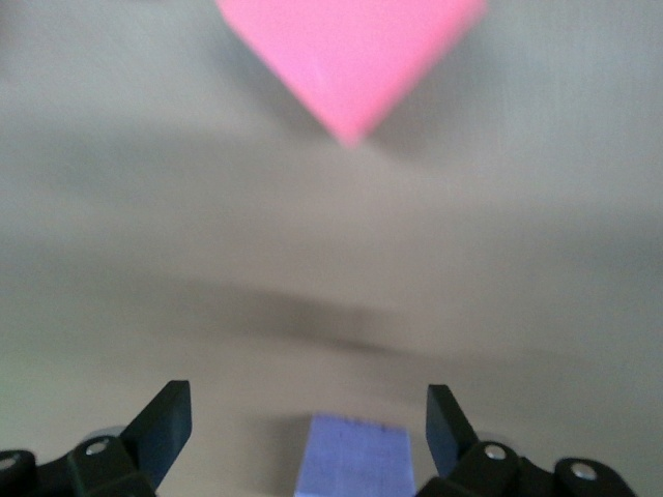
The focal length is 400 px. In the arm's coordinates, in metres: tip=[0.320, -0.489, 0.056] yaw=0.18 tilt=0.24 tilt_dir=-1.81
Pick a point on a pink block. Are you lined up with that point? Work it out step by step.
Pink block: pixel (348, 56)
Where the gripper would land: (327, 330)
Gap right in the image ≈ 0.017 m
Gap up in the image ≈ 0.130 m
Image right, in the arm's axes = (cos(yaw), sin(yaw)) = (cos(0.18), sin(0.18)) = (0.984, 0.179)
Image up, in the arm's axes = (-sin(yaw), cos(yaw)) = (-0.179, 0.984)
Move = gap right × image right + gap up × image up = 0.017 × (0.984, 0.179) + 0.130 × (-0.179, 0.984) = (-0.007, 0.131) m
New position = tip + move = (0.320, -0.489) + (-0.007, 0.131) = (0.313, -0.358) m
Length of the move = √((-0.007)² + 0.131²) = 0.131 m
Lined up (within 0.02 m)? 0.131 ≥ 0.02, so no
